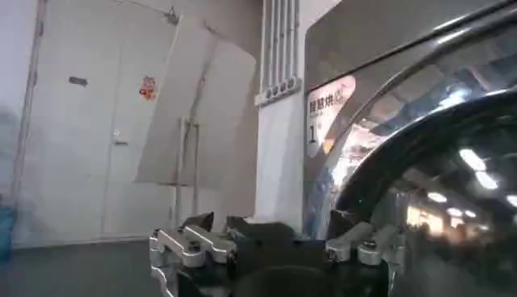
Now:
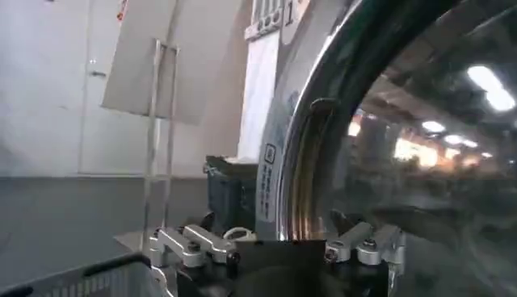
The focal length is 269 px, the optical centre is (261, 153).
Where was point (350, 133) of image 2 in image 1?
hidden
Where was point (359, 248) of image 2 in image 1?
on the gripper
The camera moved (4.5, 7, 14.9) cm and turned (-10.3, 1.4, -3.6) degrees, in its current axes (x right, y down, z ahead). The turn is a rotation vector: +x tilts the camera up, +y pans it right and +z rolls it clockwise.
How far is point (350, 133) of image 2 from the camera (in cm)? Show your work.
Match in image 1: hidden, so can't triangulate
Depth by eye ≈ 24.6 cm
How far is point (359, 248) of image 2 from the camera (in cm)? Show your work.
Match in image 1: it moves with the camera, so can't triangulate
Depth by eye ≈ 14.4 cm
